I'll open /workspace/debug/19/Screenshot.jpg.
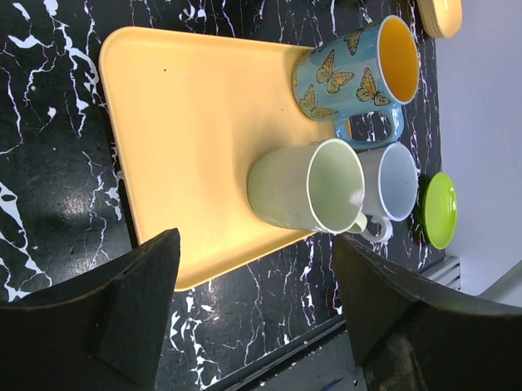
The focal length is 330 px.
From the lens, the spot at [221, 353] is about 32 cm away.
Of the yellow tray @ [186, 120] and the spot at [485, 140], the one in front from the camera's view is the yellow tray @ [186, 120].
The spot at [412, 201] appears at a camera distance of 38 cm.
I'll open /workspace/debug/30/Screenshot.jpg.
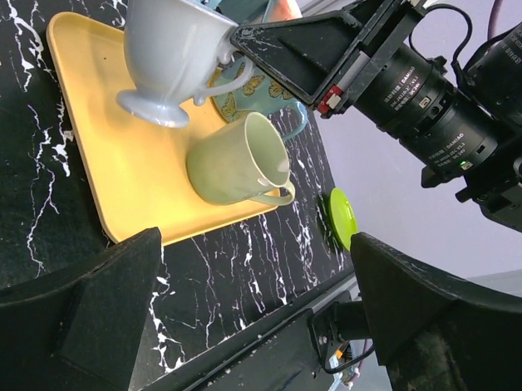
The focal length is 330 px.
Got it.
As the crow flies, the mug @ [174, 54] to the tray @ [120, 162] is 11 cm.
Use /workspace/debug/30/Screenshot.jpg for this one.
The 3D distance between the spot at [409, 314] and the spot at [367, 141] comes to 80 cm.
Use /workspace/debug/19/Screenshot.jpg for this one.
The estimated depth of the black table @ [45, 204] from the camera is 23 cm.
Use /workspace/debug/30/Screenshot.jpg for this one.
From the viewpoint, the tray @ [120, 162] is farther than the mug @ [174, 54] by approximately 5 cm.
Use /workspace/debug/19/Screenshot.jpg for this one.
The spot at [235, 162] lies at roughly 33 cm from the camera.
